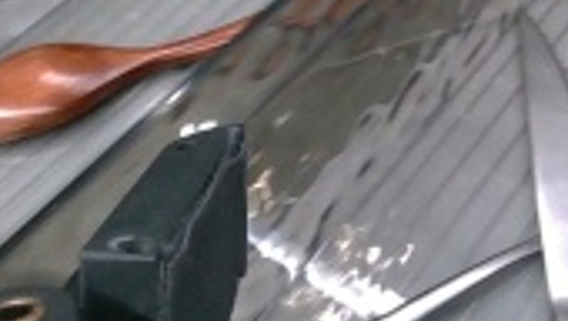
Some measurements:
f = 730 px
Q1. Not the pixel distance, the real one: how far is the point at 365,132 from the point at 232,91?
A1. around 0.058 metres

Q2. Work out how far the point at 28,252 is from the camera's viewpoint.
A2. around 0.160 metres

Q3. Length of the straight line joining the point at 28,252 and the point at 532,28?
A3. around 0.191 metres

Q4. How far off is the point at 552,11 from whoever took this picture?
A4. around 0.267 metres

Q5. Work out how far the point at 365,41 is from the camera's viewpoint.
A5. around 0.202 metres

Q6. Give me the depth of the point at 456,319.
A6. around 0.207 metres

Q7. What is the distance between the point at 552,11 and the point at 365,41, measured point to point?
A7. around 0.106 metres

